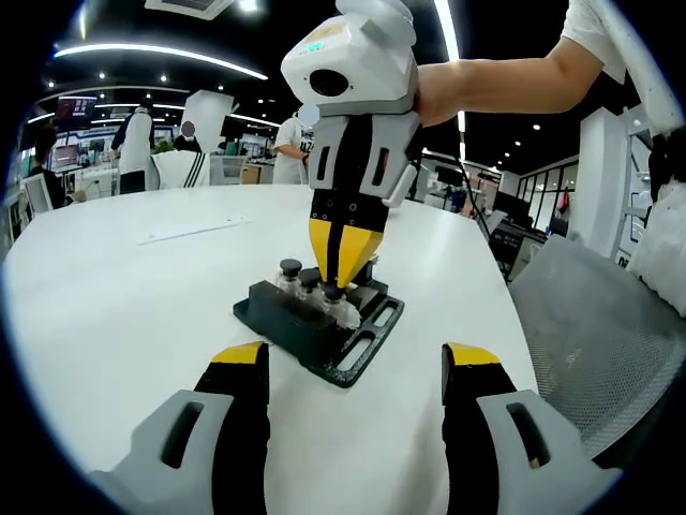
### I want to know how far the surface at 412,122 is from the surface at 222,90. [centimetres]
650.4

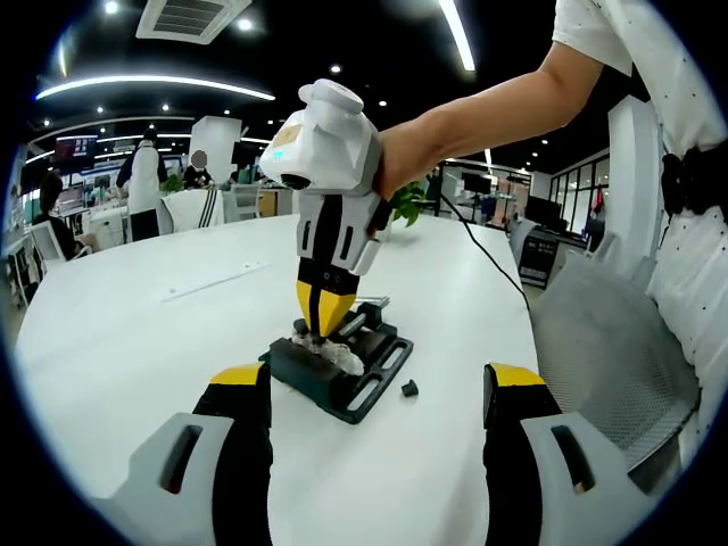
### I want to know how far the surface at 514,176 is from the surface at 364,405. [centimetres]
732.8

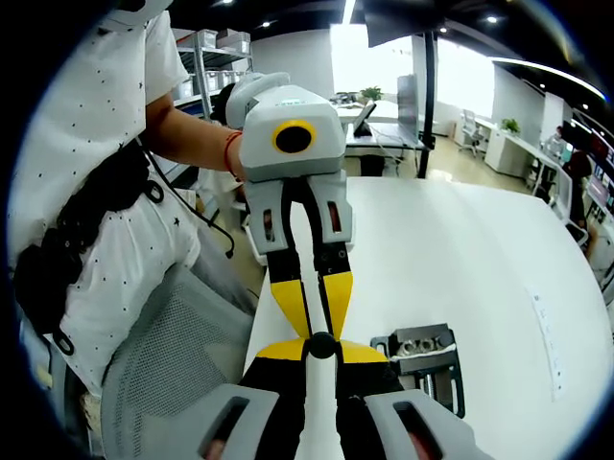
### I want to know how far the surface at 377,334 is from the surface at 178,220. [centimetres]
32.5

